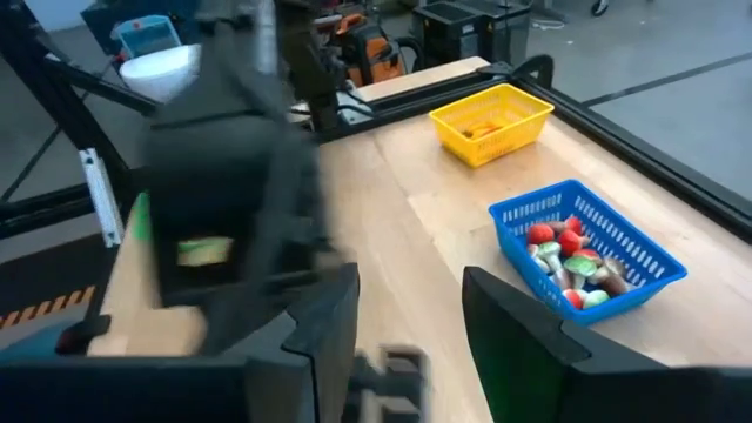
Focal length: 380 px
Q1. Which way should a virtual pan shift the view, left or right, so that the blue basket at (562,200) drifts toward the edge?
A1. left

Q2. For someone looking through this camera's viewfinder, is the blue basket at (562,200) on their left or right?
A2. right

